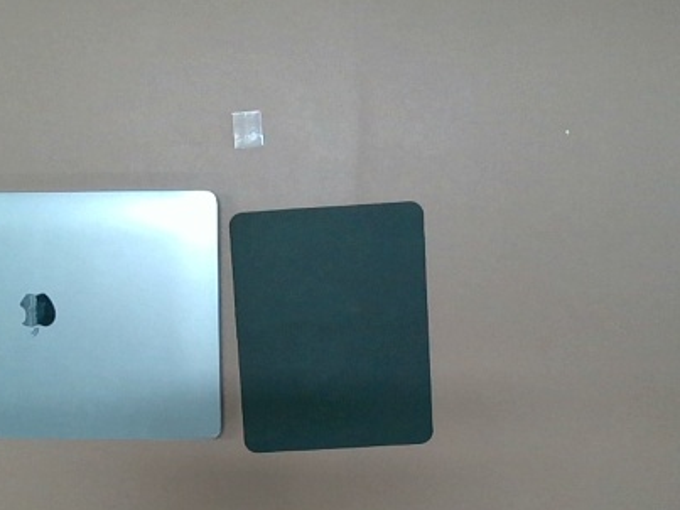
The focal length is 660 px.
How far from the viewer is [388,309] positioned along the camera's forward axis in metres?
0.558

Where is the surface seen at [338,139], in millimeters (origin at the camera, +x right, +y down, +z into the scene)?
(-3, -95, 555)

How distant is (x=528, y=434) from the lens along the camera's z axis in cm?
57.0

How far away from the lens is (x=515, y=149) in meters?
0.565

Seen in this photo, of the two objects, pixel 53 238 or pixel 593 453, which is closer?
pixel 53 238

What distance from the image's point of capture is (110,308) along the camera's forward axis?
1.759ft

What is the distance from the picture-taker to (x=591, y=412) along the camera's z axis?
573 mm

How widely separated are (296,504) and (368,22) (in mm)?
412

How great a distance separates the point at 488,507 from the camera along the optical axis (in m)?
0.569

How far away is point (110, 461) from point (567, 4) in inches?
21.44

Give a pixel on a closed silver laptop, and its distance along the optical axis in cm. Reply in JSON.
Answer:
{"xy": [41, 316], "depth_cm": 53.3}

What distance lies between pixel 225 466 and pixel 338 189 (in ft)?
0.845

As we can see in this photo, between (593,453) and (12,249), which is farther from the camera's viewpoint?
(593,453)

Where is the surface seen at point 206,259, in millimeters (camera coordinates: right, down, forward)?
(-112, 4, 540)

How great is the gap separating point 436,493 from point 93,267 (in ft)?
1.159

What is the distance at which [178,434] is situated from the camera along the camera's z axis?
0.543 m

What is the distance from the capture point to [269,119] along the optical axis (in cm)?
55.1
